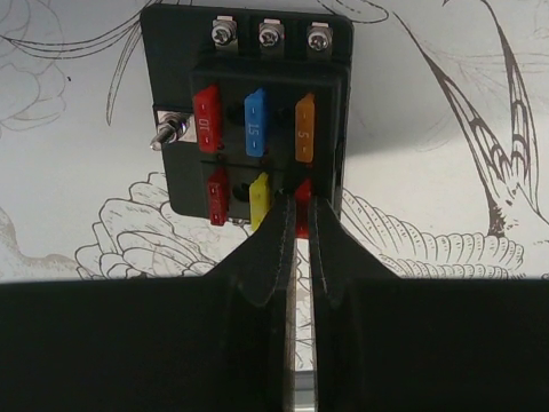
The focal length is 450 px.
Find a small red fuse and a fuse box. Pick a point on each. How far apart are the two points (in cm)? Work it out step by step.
Small red fuse: pixel (302, 195), depth ≈ 14.5 cm
Fuse box: pixel (252, 82), depth ≈ 13.5 cm
Difference in the image plane ≈ 3.8 cm
Depth difference = 14.5 − 13.5 = 1.0 cm
Distance = √(difference in the image plane² + depth difference²) = √(3.8² + 1.0²) = 3.9 cm
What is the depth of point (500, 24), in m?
0.133
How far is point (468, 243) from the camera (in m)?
0.175
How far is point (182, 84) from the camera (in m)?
0.155
